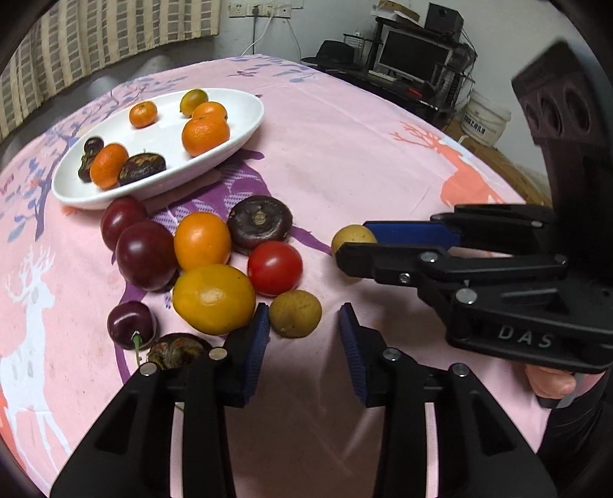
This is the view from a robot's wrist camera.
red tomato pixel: x=274, y=268
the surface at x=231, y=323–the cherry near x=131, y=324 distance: 5.6 centimetres
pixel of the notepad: No notepad in view
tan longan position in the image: x=295, y=313
